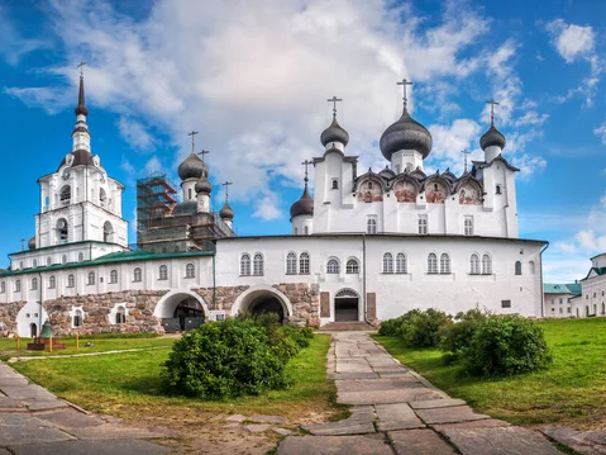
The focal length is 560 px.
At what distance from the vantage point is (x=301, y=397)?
10.6m

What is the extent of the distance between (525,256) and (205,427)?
35.4 meters

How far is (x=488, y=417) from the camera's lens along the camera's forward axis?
26.6 feet

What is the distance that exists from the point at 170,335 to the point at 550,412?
2871cm

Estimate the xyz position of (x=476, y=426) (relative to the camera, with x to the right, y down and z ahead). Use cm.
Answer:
(231, 265, 757)

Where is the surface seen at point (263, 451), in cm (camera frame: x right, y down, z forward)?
(-47, 267, 670)

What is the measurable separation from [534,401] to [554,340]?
8.64 meters

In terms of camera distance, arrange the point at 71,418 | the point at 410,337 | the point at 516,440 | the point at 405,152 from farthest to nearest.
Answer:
1. the point at 405,152
2. the point at 410,337
3. the point at 71,418
4. the point at 516,440

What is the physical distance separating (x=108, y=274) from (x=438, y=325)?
91.6ft

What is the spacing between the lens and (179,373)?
1062 cm

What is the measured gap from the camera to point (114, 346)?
22.7 m

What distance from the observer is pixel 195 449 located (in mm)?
6808

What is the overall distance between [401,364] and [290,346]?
10.9ft

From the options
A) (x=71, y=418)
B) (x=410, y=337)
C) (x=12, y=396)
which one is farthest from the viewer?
(x=410, y=337)

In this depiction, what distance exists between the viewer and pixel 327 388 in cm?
1138

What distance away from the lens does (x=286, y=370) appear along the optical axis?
13275mm

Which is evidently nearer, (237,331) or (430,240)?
(237,331)

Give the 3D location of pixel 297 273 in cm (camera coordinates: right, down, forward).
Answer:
(-33, 295, 3647)

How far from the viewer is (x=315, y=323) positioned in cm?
3531

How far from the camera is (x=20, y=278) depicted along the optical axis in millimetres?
44305

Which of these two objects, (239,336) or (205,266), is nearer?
(239,336)

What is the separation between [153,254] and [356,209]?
1522 centimetres
